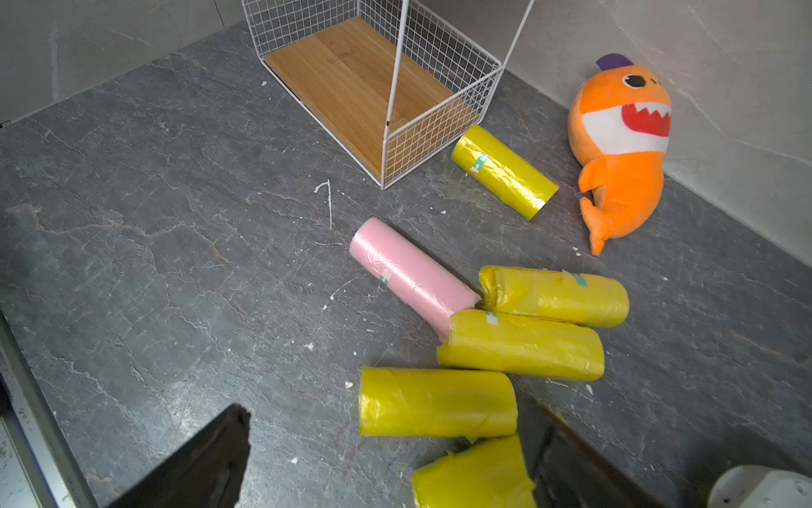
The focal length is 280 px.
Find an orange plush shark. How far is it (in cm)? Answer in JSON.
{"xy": [621, 106], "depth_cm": 33.3}
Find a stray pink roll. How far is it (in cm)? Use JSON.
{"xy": [432, 291], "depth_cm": 27.6}
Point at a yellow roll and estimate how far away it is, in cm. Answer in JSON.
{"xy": [429, 403], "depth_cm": 23.3}
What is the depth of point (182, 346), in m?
0.276
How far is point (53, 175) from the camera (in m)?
0.339
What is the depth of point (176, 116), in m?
0.391
